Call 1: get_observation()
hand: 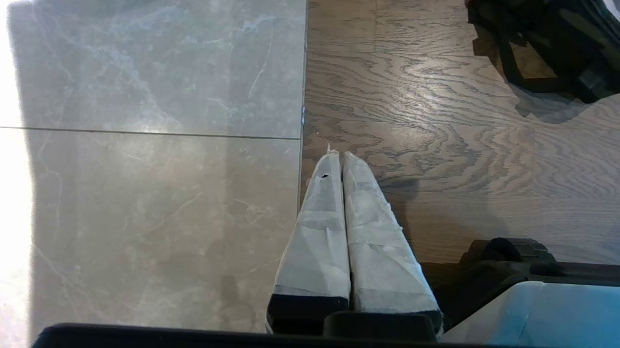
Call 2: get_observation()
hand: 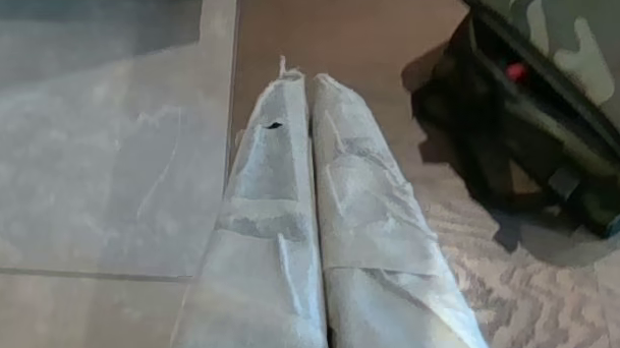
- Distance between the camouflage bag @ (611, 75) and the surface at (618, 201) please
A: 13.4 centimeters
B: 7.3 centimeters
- A
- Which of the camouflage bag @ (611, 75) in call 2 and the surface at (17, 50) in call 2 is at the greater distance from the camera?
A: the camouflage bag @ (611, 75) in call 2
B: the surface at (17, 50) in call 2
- B
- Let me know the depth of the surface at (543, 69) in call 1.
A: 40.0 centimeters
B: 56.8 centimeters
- B
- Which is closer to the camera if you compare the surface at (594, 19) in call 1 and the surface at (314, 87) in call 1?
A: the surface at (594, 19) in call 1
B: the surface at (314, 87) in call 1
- A
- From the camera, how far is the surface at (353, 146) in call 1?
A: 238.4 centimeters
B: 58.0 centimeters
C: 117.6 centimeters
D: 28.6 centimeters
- B
